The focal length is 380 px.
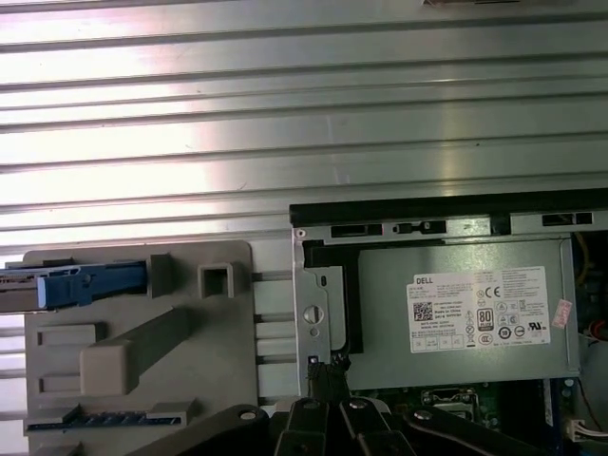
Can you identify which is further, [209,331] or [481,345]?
[209,331]

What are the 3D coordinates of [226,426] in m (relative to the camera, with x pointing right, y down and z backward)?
(-0.021, 0.051, -0.099)

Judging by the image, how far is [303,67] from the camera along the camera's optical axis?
36.8cm

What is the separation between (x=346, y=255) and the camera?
0.20 metres

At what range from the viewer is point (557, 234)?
201 mm

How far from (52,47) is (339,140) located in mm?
299

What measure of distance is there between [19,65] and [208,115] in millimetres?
195

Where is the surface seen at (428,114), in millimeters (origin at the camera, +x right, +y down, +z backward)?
(122, -115, -367)

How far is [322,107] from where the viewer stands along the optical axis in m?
0.37

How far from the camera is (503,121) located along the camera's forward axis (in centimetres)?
36.7

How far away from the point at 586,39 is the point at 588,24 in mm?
15

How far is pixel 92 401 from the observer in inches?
13.84

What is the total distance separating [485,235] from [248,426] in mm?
156

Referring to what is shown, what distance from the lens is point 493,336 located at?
0.20 meters

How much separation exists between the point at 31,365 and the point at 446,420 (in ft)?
1.29

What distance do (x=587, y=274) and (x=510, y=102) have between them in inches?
6.92

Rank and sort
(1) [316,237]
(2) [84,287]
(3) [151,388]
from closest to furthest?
(1) [316,237] → (2) [84,287] → (3) [151,388]

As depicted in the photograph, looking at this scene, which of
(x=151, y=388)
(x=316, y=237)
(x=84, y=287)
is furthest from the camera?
(x=151, y=388)

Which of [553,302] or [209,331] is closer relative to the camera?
[553,302]

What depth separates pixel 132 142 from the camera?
0.37m

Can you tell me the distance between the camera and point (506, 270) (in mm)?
204

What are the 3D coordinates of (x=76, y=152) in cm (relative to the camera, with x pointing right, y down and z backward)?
(-22.4, -7.8, -36.6)

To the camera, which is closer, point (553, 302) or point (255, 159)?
point (553, 302)
